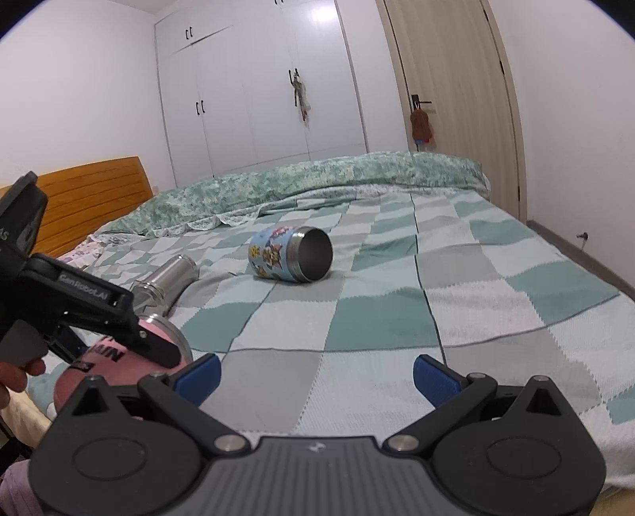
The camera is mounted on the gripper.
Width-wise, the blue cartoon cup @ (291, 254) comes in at 3 in.
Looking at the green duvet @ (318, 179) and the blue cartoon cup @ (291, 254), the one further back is the green duvet.
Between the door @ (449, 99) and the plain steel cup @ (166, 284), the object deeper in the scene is the door.
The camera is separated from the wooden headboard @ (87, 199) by 53 in.
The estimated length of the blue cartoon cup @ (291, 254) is 5 in.
